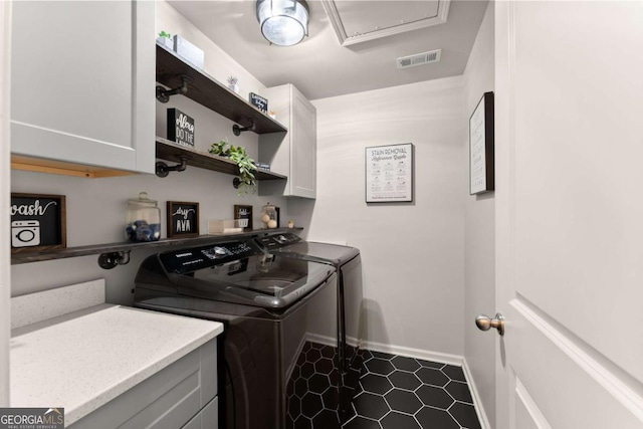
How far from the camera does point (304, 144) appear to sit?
2480 millimetres

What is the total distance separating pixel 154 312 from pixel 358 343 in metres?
1.46

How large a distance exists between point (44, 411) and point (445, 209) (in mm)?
2508

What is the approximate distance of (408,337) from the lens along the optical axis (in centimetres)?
243

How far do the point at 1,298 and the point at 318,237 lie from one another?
2431 millimetres

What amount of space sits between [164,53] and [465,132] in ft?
7.00

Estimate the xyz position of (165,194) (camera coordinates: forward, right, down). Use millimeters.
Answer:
(1482, -892, -115)

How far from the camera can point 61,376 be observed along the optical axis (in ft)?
2.21

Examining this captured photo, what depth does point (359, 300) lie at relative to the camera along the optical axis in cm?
224

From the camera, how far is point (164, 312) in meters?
1.16

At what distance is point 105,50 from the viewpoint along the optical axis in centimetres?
89

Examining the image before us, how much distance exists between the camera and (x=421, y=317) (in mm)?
2398

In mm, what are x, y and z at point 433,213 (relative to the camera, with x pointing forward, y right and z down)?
(2367, 1022, -9)

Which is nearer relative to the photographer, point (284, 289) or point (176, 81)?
point (284, 289)

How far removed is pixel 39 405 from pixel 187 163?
1206 mm

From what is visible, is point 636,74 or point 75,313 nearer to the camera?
point 636,74

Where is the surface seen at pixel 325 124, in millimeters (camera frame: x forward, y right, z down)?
(2719, 37, -947)

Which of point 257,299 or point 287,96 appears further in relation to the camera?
point 287,96

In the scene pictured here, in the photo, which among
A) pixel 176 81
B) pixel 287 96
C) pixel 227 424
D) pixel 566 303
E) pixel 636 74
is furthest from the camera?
pixel 287 96

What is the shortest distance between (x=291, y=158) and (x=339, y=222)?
84cm

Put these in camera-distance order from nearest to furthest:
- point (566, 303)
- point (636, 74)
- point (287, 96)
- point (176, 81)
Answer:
1. point (636, 74)
2. point (566, 303)
3. point (176, 81)
4. point (287, 96)

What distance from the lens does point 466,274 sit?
219 centimetres

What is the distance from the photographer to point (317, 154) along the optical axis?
108 inches
